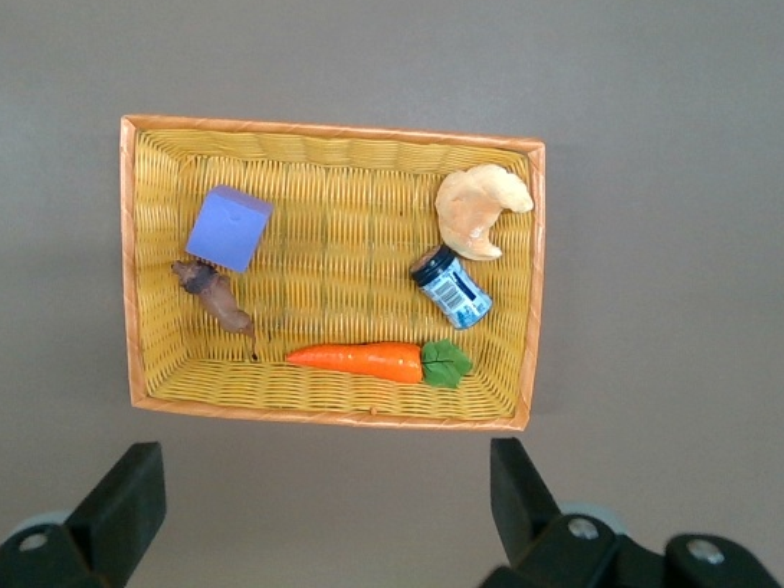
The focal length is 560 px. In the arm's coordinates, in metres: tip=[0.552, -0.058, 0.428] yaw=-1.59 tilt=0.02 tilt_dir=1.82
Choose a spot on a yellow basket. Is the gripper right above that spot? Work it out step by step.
Yellow basket: at (351, 191)
Where the gripper would land: (359, 253)
Gap right in the picture ≈ -0.007 m
Gap up in the picture ≈ 0.064 m
Picture right, in the arm's axes = (cos(yaw), sin(yaw)) = (cos(-1.59), sin(-1.59)) = (-0.019, -1.000)
Picture up, in the arm's axes = (-sin(yaw), cos(yaw)) = (1.000, -0.019)
Move = gap right × picture right + gap up × picture up = -0.007 × (-0.019, -1.000) + 0.064 × (1.000, -0.019) = (0.064, 0.006) m
New position = tip + move = (0.552, -0.058) + (0.064, 0.006) = (0.616, -0.052) m
Distance to move = √(0.064² + 0.006²) = 0.064 m
Lined up (within 0.02 m)? 0.064 ≥ 0.02, so no
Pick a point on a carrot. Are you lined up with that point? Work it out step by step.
Carrot: at (393, 361)
Where the gripper would land: (359, 253)
Gap right in the picture ≈ 0.033 m
Gap up in the picture ≈ -0.108 m
Picture right, in the arm's axes = (cos(yaw), sin(yaw)) = (cos(-1.59), sin(-1.59)) = (-0.019, -1.000)
Picture up, in the arm's axes = (-sin(yaw), cos(yaw)) = (1.000, -0.019)
Move = gap right × picture right + gap up × picture up = 0.033 × (-0.019, -1.000) + (-0.108) × (1.000, -0.019) = (-0.109, -0.031) m
New position = tip + move = (0.552, -0.058) + (-0.109, -0.031) = (0.443, -0.089) m
Distance to move = √((-0.109)² + (-0.031)²) = 0.113 m
Lined up (within 0.02 m)? 0.113 ≥ 0.02, so no
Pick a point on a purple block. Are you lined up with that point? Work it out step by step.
Purple block: at (233, 217)
Where the gripper would land: (359, 253)
Gap right in the picture ≈ -0.115 m
Gap up in the picture ≈ 0.043 m
Picture right, in the arm's axes = (cos(yaw), sin(yaw)) = (cos(-1.59), sin(-1.59)) = (-0.019, -1.000)
Picture up, in the arm's axes = (-sin(yaw), cos(yaw)) = (1.000, -0.019)
Move = gap right × picture right + gap up × picture up = -0.115 × (-0.019, -1.000) + 0.043 × (1.000, -0.019) = (0.045, 0.114) m
New position = tip + move = (0.552, -0.058) + (0.045, 0.114) = (0.597, 0.056) m
Distance to move = √(0.045² + 0.114²) = 0.123 m
Lined up (within 0.02 m)? 0.123 ≥ 0.02, so no
